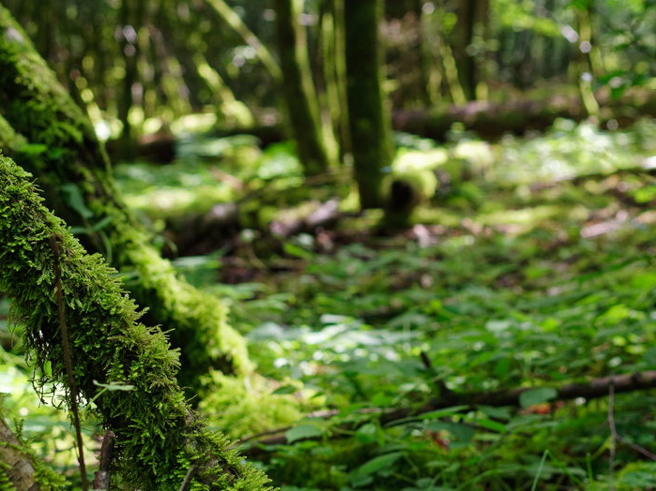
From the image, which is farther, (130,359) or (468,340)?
(468,340)

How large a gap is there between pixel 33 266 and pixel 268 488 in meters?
0.68

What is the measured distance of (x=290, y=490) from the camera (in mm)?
3222

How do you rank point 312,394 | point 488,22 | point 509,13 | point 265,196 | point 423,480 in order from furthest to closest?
point 488,22 > point 509,13 > point 265,196 > point 312,394 > point 423,480

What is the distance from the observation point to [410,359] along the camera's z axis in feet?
15.2

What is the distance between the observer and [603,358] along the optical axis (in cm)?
457

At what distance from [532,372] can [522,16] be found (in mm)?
12898

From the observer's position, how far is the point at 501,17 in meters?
18.4

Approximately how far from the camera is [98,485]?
6.68 ft

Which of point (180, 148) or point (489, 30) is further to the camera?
point (489, 30)

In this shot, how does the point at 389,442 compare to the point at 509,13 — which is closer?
the point at 389,442

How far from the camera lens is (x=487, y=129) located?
15062 millimetres

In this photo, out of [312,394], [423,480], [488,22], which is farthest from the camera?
[488,22]

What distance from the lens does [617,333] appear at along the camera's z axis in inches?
178

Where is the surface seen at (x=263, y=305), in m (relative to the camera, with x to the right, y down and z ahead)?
(-0.40, 0.38, 5.45)

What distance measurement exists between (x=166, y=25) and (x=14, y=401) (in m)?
9.26

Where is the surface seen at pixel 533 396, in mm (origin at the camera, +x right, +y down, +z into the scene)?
(864, 639, 3620)

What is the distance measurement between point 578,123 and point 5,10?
40.1ft

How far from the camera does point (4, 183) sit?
68.0 inches

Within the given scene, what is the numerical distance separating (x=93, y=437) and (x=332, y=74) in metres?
10.7

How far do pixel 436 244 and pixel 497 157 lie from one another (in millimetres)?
4869

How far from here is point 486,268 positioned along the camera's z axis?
7.76 metres

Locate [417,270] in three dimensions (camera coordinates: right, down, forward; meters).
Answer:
(0.79, 0.23, 7.71)
